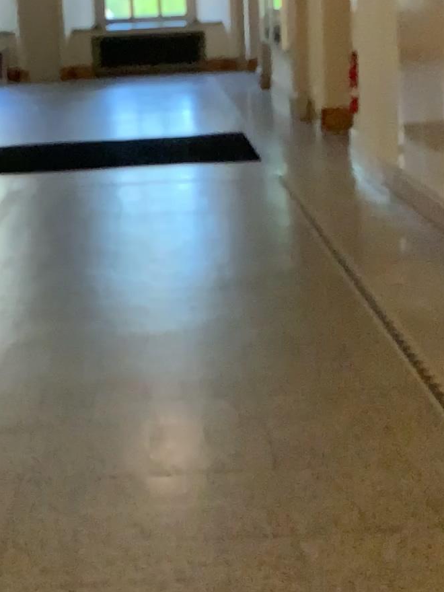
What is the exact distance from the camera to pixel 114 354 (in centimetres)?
437

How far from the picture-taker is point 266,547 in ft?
9.58

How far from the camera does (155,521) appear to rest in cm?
306

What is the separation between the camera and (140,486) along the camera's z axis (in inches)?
129

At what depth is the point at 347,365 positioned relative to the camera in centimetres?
415

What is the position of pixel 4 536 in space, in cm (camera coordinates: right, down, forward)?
(-61, 66, 301)

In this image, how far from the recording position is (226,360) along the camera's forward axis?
4.26 meters

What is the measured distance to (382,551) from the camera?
289 centimetres

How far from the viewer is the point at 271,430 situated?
361 centimetres

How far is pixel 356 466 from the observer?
132 inches
